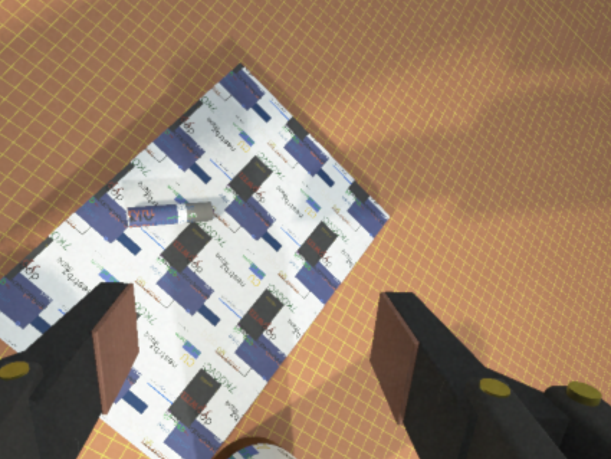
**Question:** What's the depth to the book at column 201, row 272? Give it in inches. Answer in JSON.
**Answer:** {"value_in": 8.3}

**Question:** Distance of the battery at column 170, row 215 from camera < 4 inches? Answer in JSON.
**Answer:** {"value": false}

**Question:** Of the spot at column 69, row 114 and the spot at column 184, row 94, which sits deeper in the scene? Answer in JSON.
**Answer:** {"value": "spot at column 184, row 94"}

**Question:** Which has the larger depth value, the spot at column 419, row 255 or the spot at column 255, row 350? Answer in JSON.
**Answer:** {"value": "spot at column 419, row 255"}

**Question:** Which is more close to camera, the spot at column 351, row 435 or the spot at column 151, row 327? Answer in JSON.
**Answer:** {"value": "spot at column 151, row 327"}

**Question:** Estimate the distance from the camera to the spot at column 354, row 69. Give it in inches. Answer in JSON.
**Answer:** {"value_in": 11.9}

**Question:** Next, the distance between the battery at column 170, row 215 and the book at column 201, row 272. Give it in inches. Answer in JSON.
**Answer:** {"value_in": 1.4}

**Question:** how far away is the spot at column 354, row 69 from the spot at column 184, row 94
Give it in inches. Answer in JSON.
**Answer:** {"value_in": 5.0}

